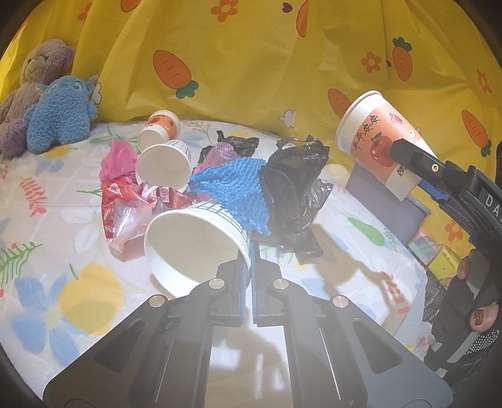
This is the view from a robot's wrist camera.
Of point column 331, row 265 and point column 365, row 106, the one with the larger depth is point column 331, row 265.
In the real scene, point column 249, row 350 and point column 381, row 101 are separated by 22.1 centimetres, point to point.
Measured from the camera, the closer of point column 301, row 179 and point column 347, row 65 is point column 301, row 179.
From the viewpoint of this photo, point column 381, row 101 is 11.5 centimetres away.
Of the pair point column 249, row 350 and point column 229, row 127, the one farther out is point column 229, row 127.
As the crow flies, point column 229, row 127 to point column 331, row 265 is 42.9 centimetres.
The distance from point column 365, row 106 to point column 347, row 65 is 58.5 centimetres.
